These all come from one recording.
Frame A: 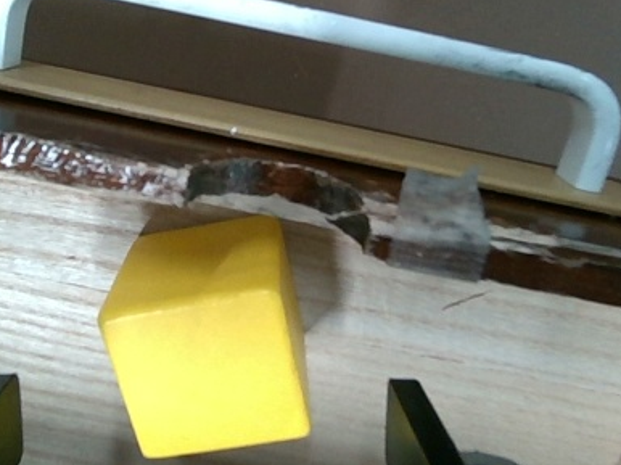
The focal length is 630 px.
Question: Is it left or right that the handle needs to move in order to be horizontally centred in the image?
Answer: Left

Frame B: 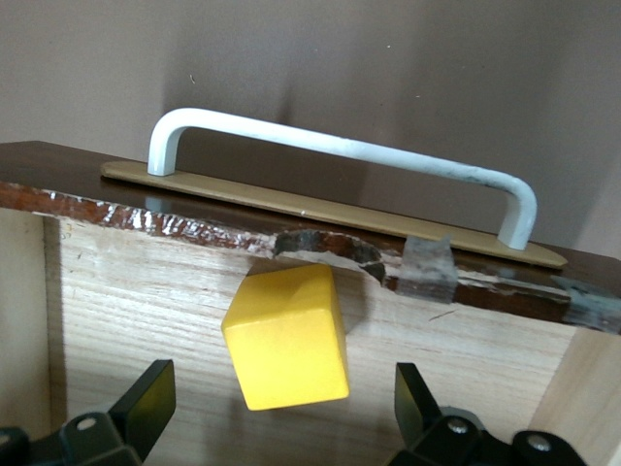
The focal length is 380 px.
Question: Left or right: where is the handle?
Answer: Right

